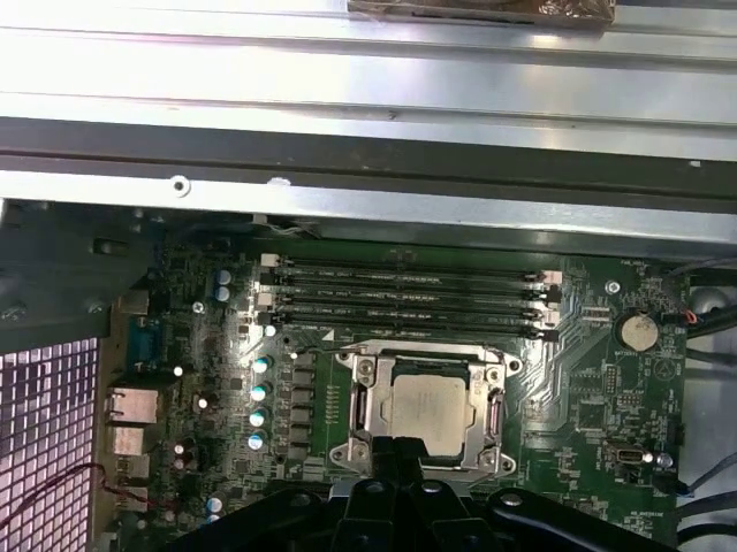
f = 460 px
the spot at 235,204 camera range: 10.5 centimeters
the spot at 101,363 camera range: 22.2 centimeters
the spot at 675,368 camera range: 25.5 centimeters
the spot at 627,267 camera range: 25.5 centimeters
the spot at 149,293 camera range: 23.3 centimeters
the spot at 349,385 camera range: 25.5 centimeters
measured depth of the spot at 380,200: 10.5 centimeters
